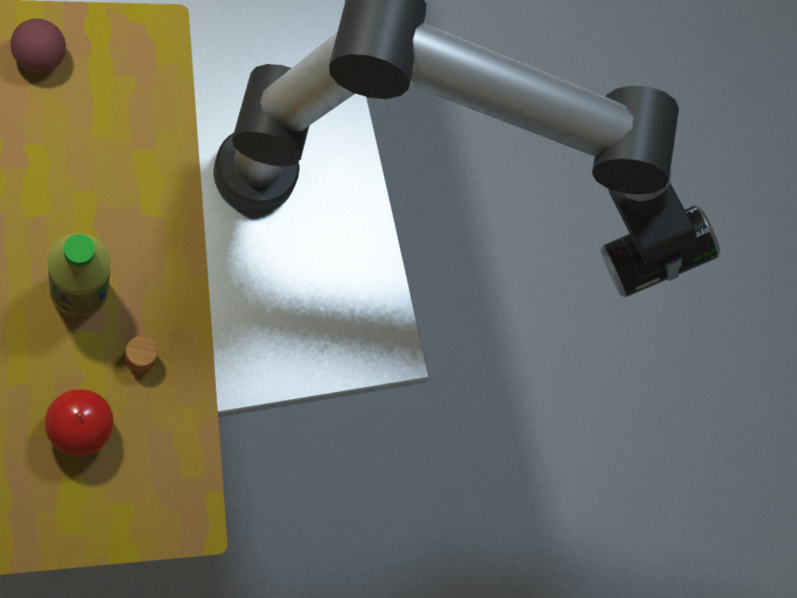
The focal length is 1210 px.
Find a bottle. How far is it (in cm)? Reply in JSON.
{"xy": [79, 274], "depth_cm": 122.7}
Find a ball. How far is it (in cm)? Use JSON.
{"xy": [37, 46], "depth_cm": 135.1}
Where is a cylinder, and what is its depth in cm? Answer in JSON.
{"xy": [141, 354], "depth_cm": 130.6}
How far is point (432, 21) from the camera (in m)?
2.51
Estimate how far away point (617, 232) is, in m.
2.47
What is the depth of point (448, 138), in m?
2.44
